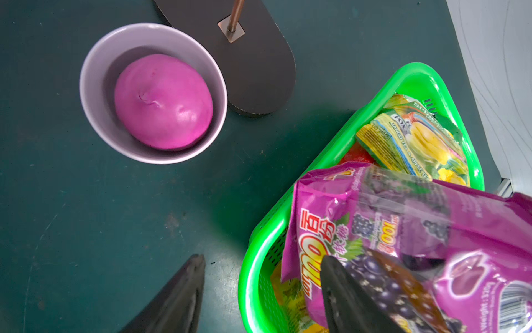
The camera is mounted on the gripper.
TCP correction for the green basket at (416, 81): Right by 20.8 cm and up by 6.5 cm.
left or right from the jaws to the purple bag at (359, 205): Right.
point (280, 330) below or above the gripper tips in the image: Below.
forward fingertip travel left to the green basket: 20.8 cm.
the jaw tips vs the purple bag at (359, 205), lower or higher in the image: Lower.
